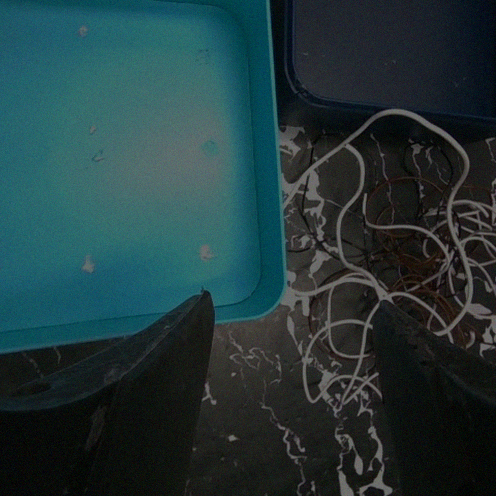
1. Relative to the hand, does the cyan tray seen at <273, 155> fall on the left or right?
left
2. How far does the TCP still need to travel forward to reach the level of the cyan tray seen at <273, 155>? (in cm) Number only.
11
